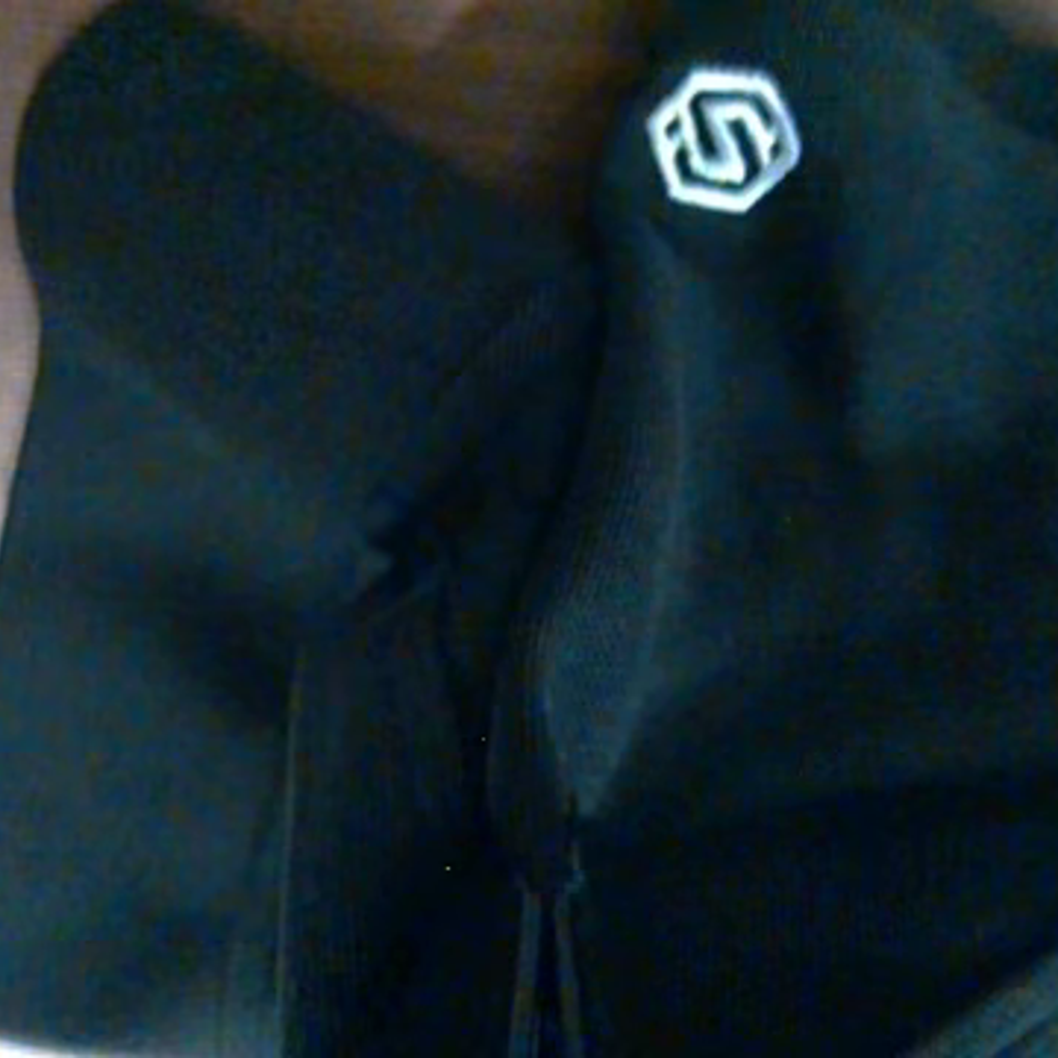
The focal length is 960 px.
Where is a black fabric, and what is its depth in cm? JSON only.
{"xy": [850, 530], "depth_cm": 17.0}
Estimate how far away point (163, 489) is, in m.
0.15
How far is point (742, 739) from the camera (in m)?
0.18
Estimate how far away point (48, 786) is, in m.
0.17
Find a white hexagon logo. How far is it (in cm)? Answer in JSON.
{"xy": [718, 139], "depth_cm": 13.9}
